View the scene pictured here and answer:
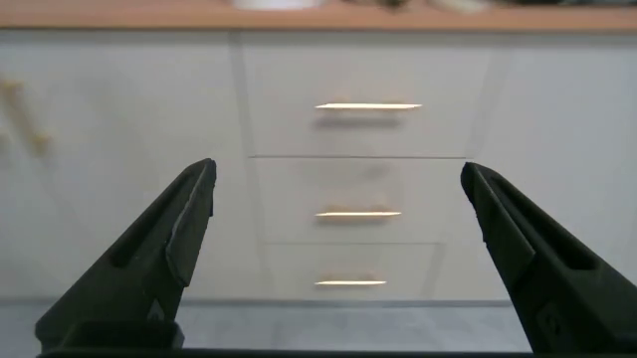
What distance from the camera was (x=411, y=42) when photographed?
0.471 m

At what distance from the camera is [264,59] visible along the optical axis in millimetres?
481

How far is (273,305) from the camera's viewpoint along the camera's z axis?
2.964 ft

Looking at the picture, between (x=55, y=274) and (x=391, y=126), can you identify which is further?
(x=55, y=274)

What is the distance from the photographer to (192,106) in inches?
20.53

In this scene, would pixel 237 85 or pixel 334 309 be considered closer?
pixel 237 85

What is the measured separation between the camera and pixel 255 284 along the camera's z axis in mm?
792

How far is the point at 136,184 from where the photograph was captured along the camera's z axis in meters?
0.609

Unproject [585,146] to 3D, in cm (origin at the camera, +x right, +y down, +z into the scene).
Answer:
(48.2, -5.7, 58.1)

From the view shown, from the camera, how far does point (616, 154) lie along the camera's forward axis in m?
0.593

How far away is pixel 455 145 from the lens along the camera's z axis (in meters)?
0.573

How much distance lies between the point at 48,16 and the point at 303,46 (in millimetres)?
339

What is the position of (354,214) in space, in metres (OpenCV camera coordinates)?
(0.076, 0.071, 0.649)

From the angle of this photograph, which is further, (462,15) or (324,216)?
(324,216)

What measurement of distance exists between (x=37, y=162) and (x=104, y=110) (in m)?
0.182

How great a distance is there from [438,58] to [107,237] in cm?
72.3

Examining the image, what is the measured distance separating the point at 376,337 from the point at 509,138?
0.576 metres

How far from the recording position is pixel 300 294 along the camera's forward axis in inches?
32.20

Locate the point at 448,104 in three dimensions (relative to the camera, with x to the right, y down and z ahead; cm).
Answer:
(21.4, -12.0, 53.0)

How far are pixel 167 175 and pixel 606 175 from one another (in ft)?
2.712

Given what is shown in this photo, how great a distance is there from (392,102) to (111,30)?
16.68 inches
